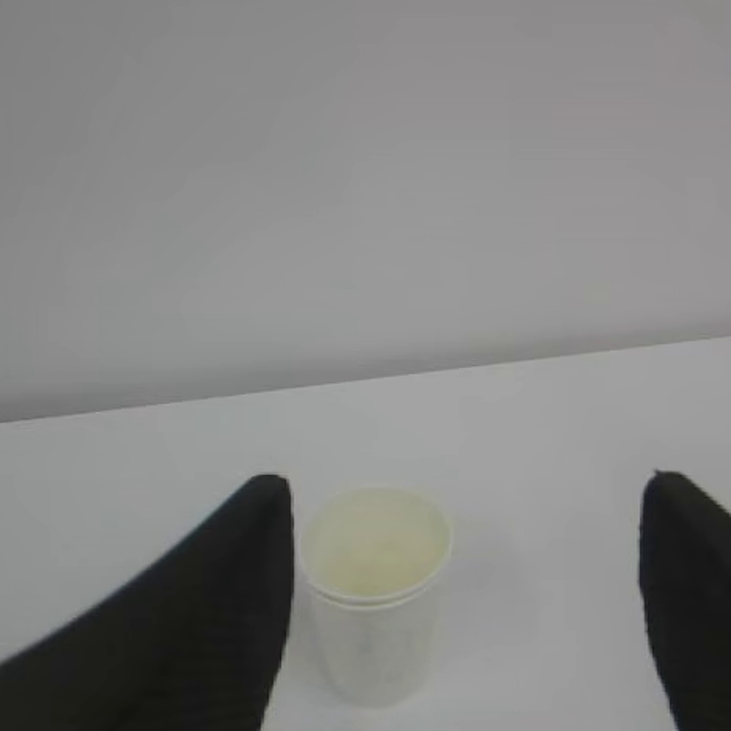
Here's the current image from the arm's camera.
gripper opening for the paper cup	6.0 cm
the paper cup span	10.0 cm
